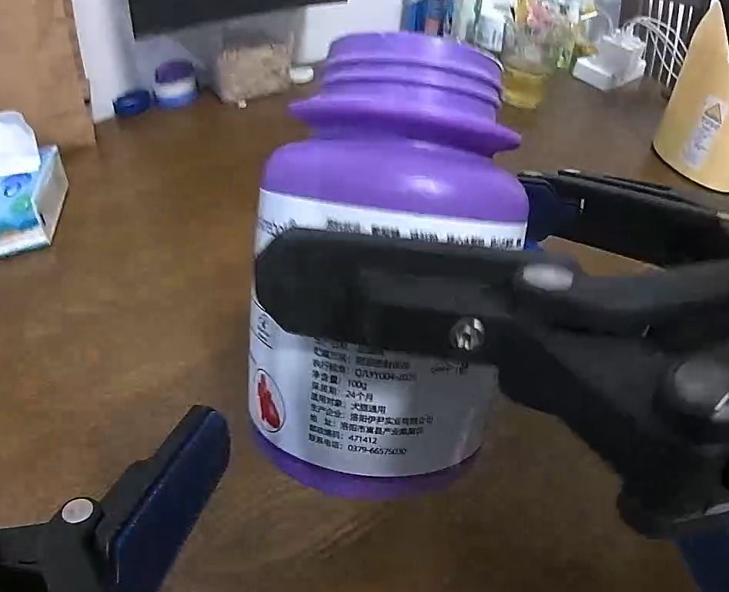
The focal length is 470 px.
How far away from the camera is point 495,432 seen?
27.0 cm

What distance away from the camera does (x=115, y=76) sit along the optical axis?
531 millimetres

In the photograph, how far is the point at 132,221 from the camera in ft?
1.308

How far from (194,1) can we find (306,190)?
47.9 centimetres

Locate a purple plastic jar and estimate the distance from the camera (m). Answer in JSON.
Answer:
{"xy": [386, 215], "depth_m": 0.082}

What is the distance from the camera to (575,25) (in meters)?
0.674

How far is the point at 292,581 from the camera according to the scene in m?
0.210

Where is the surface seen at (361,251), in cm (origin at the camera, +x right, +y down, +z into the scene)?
(-0.1, -0.7, 7.4)

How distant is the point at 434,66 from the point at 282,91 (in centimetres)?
56.1

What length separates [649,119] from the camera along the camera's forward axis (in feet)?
1.989

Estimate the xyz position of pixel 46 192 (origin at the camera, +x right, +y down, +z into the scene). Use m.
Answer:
(-0.308, -0.092, 0.372)

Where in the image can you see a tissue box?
(1, 215)

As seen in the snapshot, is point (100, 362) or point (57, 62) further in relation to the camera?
point (57, 62)

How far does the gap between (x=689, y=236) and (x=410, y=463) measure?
9.2 cm

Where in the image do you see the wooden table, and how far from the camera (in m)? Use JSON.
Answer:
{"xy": [47, 399], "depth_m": 0.272}

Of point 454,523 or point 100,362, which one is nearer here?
point 454,523

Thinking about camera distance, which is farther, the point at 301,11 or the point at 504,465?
the point at 301,11

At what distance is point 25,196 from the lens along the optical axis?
1.116 feet

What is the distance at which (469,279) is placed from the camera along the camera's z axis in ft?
0.224
